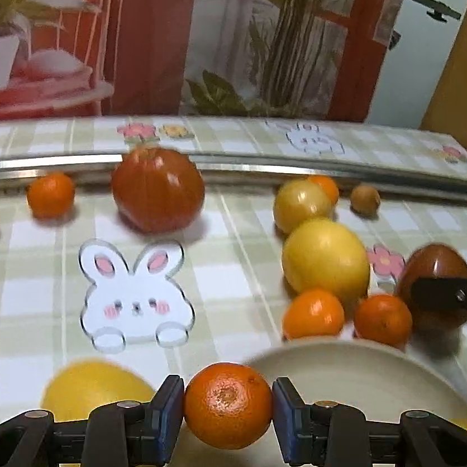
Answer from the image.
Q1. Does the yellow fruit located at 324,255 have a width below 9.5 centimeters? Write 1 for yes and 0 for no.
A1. 1

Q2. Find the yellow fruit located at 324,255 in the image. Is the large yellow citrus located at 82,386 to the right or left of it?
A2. left

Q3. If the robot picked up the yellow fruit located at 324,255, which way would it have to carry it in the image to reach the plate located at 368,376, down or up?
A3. down

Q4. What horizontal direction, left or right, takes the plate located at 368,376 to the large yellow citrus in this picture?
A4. left

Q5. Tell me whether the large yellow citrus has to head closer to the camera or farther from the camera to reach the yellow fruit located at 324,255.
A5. farther

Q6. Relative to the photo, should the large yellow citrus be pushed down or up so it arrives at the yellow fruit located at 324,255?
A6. up

